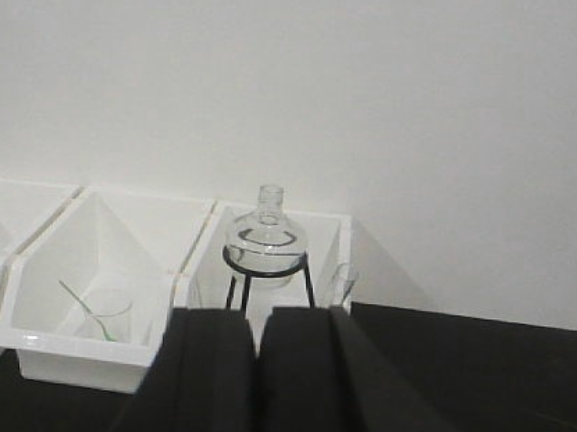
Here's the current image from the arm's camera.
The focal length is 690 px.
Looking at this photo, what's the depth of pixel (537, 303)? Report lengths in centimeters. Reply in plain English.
The photo places pixel (537, 303) at a depth of 79.0 cm.

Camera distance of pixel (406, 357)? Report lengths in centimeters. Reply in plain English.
From the viewpoint of this photo, pixel (406, 357) is 72.9 cm away.

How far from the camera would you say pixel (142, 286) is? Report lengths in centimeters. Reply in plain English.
The depth of pixel (142, 286) is 79.6 cm.

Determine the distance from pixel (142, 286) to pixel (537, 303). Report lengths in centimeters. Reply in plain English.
The estimated distance from pixel (537, 303) to pixel (142, 286) is 44.7 cm.

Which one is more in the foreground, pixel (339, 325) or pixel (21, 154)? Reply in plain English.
Looking at pixel (339, 325) and pixel (21, 154), the camera sits closer to pixel (339, 325).

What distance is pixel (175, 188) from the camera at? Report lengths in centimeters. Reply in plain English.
The estimated depth of pixel (175, 188) from the camera is 77.5 cm.

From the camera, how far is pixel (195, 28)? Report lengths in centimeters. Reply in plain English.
The estimated depth of pixel (195, 28) from the camera is 69.4 cm.

